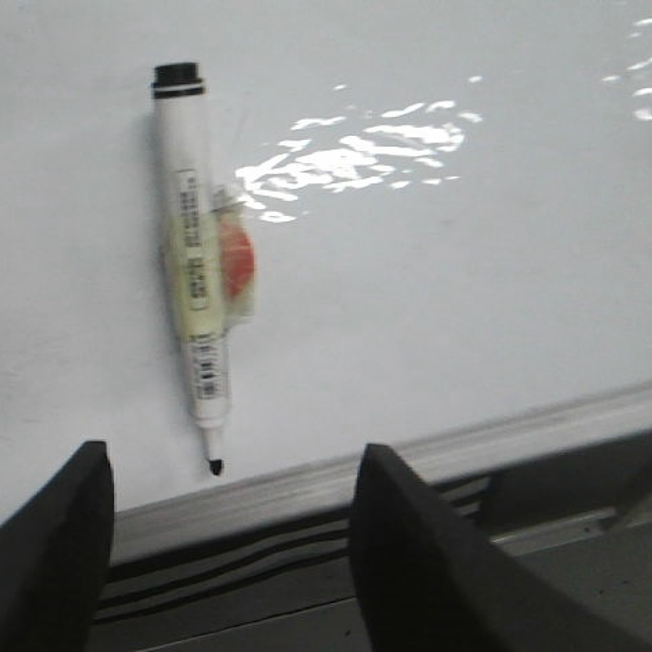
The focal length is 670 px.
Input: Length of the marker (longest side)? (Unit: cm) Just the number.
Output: 13.6
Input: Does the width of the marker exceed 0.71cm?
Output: yes
